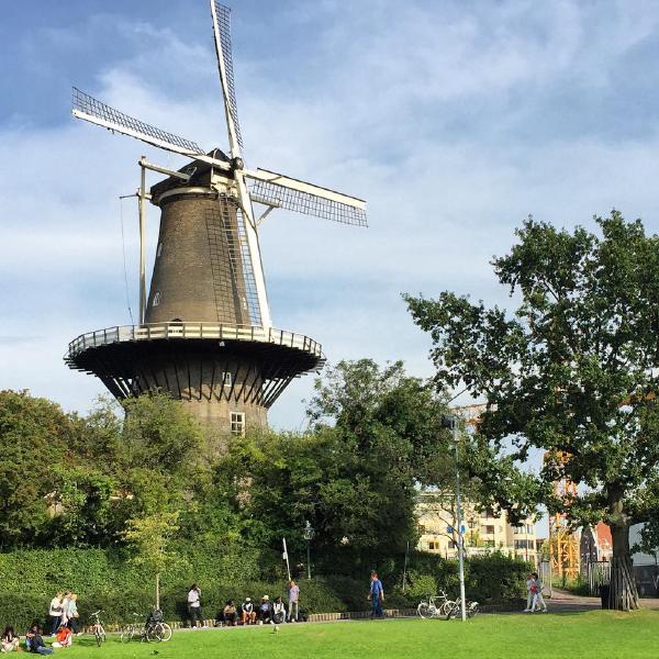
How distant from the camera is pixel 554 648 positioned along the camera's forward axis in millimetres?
22891

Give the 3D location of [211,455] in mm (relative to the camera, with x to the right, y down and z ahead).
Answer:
(-5737, 6110, 47562)

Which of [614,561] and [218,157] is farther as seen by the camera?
[218,157]

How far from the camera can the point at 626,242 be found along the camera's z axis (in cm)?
3556

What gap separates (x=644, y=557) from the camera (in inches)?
2133

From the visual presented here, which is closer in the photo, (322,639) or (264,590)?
(322,639)

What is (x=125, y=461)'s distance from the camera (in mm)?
40812

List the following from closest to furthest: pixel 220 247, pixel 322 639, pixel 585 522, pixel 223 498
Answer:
pixel 322 639, pixel 585 522, pixel 223 498, pixel 220 247

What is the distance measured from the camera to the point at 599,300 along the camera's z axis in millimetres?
34688

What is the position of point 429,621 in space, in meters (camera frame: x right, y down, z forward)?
(3.33, 9.66, 32.44)

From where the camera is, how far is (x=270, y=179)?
57625 mm

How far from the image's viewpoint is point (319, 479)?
42156mm

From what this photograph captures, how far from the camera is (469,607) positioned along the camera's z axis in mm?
35188

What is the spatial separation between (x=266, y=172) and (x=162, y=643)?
1399 inches

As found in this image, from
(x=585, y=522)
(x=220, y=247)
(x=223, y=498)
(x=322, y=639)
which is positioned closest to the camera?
(x=322, y=639)

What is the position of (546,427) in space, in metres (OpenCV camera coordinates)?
(7.42, 3.36, 33.50)

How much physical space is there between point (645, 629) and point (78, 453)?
23651 mm

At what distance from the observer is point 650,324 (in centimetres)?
3453

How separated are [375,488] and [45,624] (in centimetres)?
1568

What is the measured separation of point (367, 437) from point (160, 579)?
12.8 m

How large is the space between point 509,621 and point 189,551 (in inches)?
549

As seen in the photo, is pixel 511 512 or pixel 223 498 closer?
pixel 511 512

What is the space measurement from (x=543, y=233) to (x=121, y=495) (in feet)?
64.5
